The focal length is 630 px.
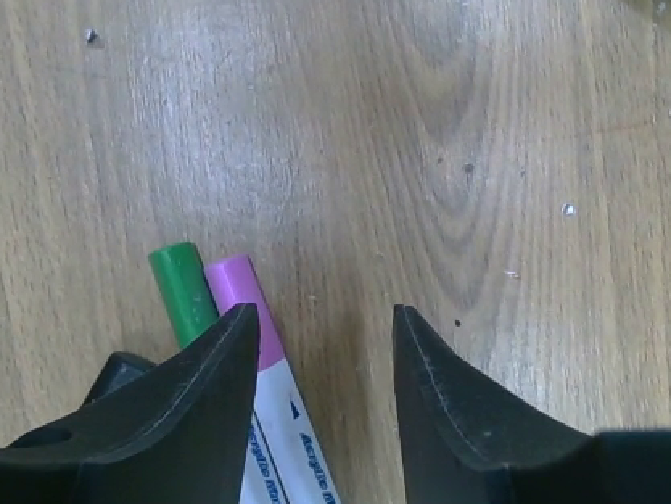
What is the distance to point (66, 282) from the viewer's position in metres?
0.173

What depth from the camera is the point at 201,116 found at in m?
0.174

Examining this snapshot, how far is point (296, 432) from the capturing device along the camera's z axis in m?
0.165

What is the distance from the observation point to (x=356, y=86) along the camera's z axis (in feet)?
0.575

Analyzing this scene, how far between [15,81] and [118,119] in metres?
0.030

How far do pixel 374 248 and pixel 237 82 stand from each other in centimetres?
5.9

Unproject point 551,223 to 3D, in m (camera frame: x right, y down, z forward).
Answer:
(0.062, -0.008, 0.179)

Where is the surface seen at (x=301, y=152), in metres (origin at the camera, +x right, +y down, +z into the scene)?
(-0.009, -0.028, 0.175)

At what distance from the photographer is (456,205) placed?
0.177 metres

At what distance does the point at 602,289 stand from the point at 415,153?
0.067 metres

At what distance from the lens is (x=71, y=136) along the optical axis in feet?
0.566

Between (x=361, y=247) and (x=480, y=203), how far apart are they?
0.036 m

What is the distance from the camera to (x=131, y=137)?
17.3 centimetres

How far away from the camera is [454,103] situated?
17.7cm

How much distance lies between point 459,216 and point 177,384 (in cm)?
10.5

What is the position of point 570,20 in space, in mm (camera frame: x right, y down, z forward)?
(68, -67, 177)

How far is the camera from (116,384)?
16.7 cm

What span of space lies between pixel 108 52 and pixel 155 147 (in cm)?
2.9
